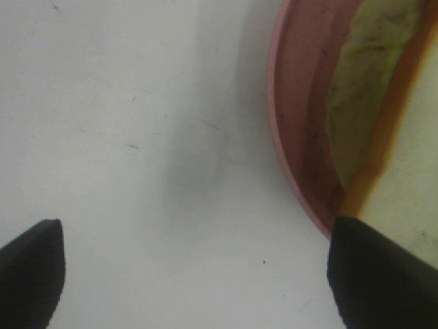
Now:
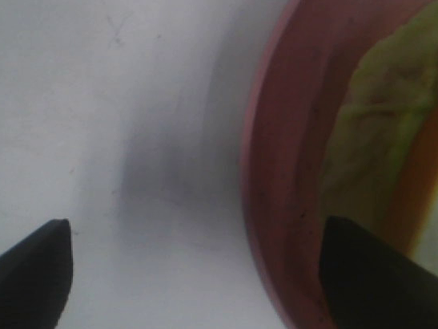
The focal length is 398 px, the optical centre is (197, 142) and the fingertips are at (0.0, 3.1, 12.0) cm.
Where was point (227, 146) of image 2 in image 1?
[255, 82]
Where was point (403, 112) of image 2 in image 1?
[390, 47]
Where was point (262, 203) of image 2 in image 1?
[284, 123]
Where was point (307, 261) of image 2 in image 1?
[320, 171]
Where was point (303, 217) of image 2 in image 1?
[315, 137]
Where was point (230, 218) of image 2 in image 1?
[258, 139]
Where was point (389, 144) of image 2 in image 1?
[380, 71]
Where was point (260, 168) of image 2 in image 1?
[282, 96]
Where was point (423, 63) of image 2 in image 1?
[405, 10]
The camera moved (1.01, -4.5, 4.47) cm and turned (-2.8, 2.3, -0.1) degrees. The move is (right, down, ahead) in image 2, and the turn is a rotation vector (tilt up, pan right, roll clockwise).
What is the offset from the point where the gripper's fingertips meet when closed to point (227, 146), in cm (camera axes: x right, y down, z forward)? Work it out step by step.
Same point in image 1: (255, 82)
Lens distortion: small
Corrected for the turn = (255, 82) rotated by (2.8, -2.3, 0.1) degrees = (239, 62)
Parallax in y = 62 - 146 = -84 px
Pixels from centre = 62 - 142 = -80 px
Depth = (focal length * move down - pixels from centre * move ahead) / parallax = (398 * (-4.5) - (-80) * 4.47) / (-84) = (-1791 - (-357.6)) / (-84) = -1433.4 / (-84) = 17.1 cm
Right of the camera = (x - centre x) * depth / focal length = (227 - 197) * 17.1 / 398 = 1.3 cm
Down from the camera = (y - centre y) * depth / focal length = (146 - 142) * 17.1 / 398 = 0.2 cm
From the fingertips = (right, down, depth) - fingertips = (1.3, 0.2, 17.1) - (0.0, 3.1, 12.0) = (1.3, -2.9, 5.1) cm
If I closed now, would that point be between the fingertips? no
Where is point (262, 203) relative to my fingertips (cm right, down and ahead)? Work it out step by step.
Same point in image 1: (284, 123)
Lens distortion: small
Corrected for the turn = (284, 123) rotated by (2.8, -2.3, 0.1) degrees = (268, 104)
Parallax in y = 104 - 203 = -99 px
Pixels from centre = 104 - 142 = -38 px
Depth = (focal length * move down - pixels from centre * move ahead) / parallax = (398 * (-4.5) - (-38) * 4.47) / (-99) = (-1791 - (-169.86)) / (-99) = -1621.14 / (-99) = 16.4 cm
Right of the camera = (x - centre x) * depth / focal length = (262 - 197) * 16.4 / 398 = 2.7 cm
Down from the camera = (y - centre y) * depth / focal length = (203 - 142) * 16.4 / 398 = 2.5 cm
From the fingertips = (right, down, depth) - fingertips = (2.7, 2.5, 16.4) - (0.0, 3.1, 12.0) = (2.7, -0.6, 4.4) cm
If I closed now, would that point be between the fingertips? no
